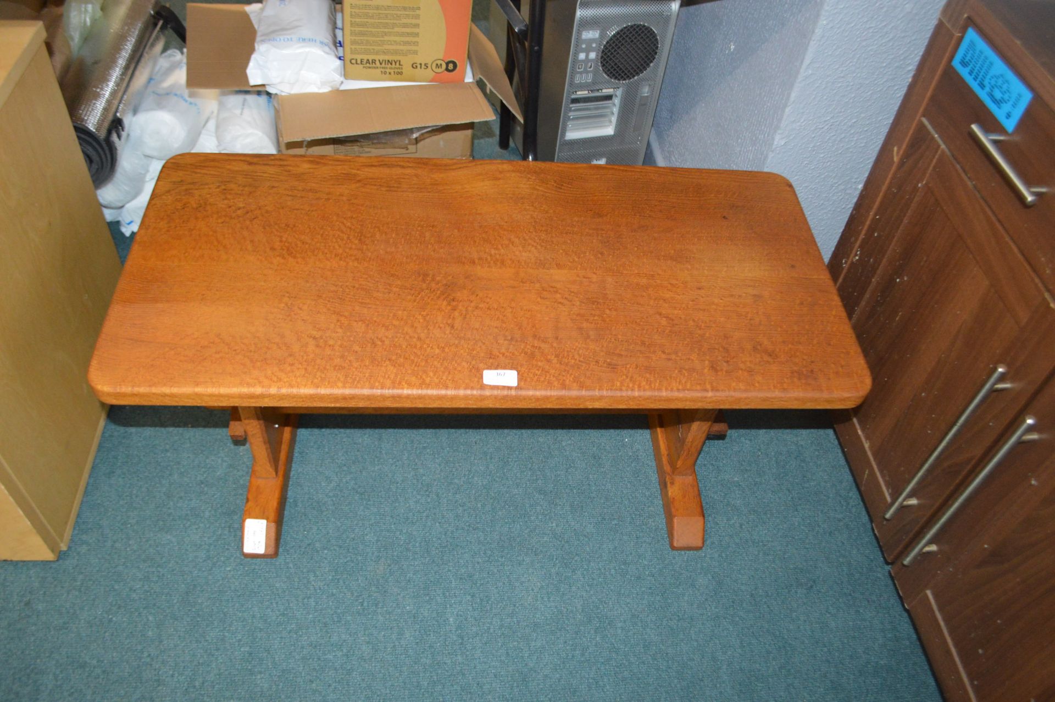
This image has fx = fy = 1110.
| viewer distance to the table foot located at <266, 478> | 164 cm |
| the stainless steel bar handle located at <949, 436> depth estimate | 139 cm |
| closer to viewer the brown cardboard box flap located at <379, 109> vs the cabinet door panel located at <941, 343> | the cabinet door panel |
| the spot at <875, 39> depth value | 151 cm |
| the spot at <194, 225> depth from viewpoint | 140 cm |
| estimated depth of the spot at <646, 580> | 162 cm |
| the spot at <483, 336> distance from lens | 131 cm |
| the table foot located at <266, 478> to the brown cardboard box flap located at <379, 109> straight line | 64 cm |
